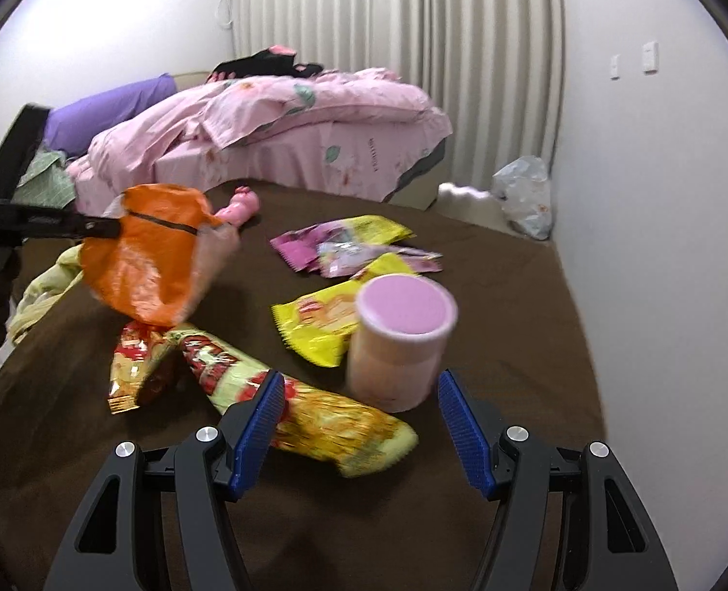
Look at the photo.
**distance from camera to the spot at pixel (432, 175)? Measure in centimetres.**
Around 146.8 centimetres.

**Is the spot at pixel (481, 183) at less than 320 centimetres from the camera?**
Yep.

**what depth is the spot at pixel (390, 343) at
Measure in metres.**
Around 0.132 metres.

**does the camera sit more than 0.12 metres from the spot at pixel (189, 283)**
Yep.

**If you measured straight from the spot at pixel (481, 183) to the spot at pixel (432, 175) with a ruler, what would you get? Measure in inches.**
Around 26.0 inches.

